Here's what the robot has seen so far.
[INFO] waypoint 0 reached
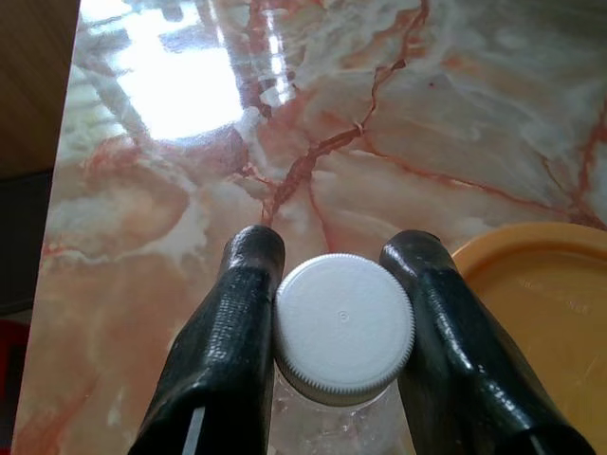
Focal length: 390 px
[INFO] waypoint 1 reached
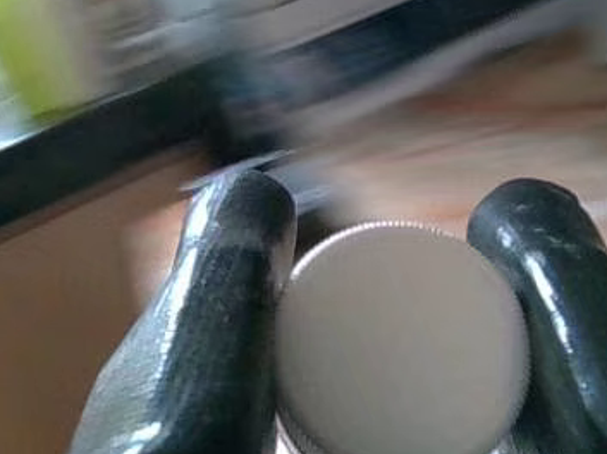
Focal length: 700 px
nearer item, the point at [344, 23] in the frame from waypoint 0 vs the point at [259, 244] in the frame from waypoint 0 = The point at [259, 244] in the frame from waypoint 0.
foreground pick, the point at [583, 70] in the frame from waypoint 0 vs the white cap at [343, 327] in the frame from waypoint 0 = The white cap at [343, 327] in the frame from waypoint 0.
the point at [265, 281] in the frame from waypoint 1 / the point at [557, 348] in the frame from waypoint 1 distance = 0.031 m.
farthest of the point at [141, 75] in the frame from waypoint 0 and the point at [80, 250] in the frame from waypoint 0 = The point at [141, 75] in the frame from waypoint 0.
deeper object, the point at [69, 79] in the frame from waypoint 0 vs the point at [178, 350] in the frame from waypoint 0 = The point at [69, 79] in the frame from waypoint 0.
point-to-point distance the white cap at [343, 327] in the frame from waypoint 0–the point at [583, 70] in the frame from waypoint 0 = 0.323 m.
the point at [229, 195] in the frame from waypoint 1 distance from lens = 0.092 m.
